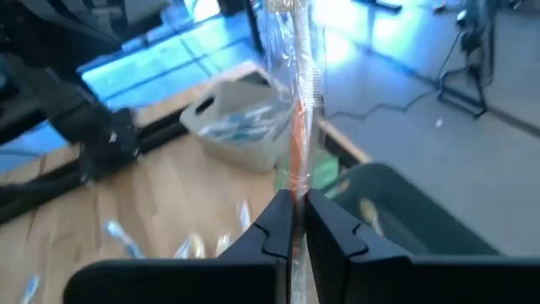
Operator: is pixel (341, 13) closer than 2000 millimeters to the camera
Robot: Nope
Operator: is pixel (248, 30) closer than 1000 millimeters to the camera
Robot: Nope
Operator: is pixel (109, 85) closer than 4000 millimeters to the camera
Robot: Yep
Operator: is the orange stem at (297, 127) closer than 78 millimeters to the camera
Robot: Nope
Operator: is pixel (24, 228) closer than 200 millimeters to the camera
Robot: Nope
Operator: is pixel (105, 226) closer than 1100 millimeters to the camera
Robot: Yep
